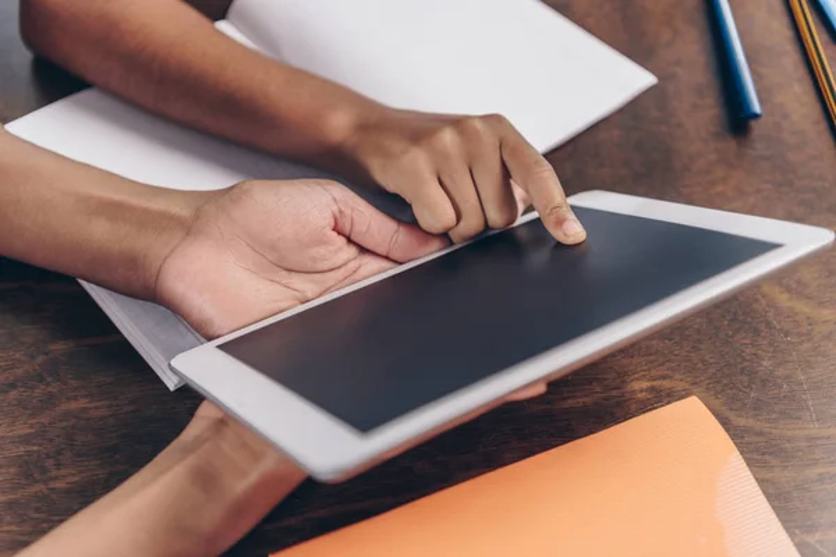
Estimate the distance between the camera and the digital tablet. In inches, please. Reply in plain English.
The camera sees the digital tablet at a depth of 16.6 inches.
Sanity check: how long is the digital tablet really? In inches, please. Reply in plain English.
Tip to tip, the digital tablet measures about 8.9 inches.
